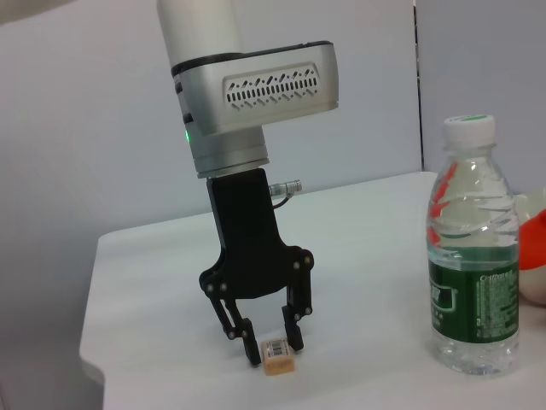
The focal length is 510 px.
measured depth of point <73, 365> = 90cm
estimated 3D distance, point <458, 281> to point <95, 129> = 64cm
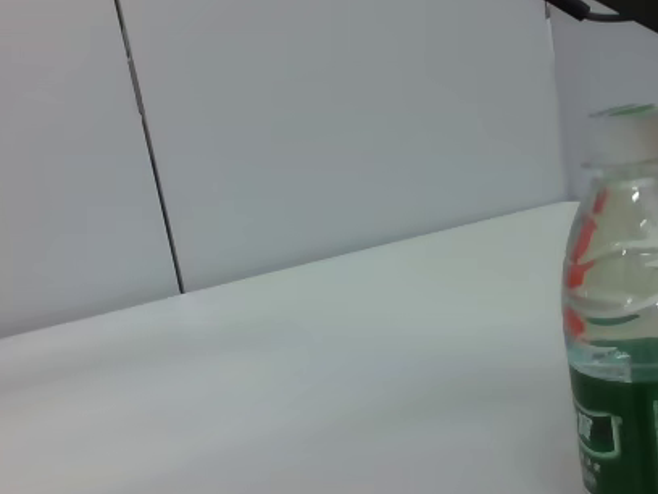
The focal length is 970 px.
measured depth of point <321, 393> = 62cm
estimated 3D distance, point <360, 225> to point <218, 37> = 22cm
